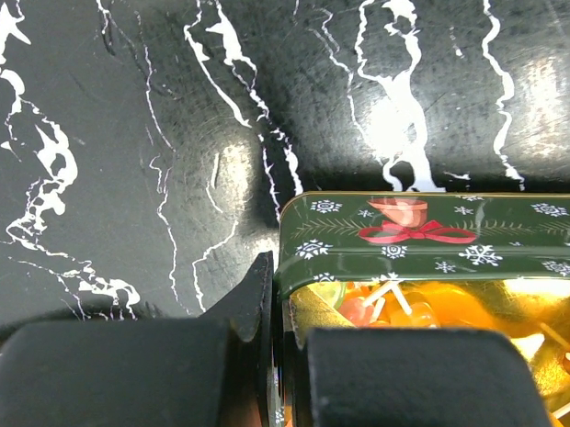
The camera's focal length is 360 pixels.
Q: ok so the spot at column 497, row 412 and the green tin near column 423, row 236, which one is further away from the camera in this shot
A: That's the green tin near column 423, row 236.
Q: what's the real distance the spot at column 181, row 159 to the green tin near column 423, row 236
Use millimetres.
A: The distance is about 103 millimetres.
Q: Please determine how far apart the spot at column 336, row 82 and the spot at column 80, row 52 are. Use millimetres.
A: Somewhere around 103 millimetres.
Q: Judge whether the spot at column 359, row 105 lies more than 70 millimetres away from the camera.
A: Yes
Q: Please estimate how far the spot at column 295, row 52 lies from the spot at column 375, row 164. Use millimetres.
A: My estimate is 56 millimetres.
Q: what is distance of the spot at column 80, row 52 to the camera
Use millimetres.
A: Roughly 141 millimetres from the viewpoint.
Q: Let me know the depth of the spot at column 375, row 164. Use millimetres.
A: Estimated at 154 millimetres.
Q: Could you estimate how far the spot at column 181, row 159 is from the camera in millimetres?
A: Its depth is about 156 millimetres.
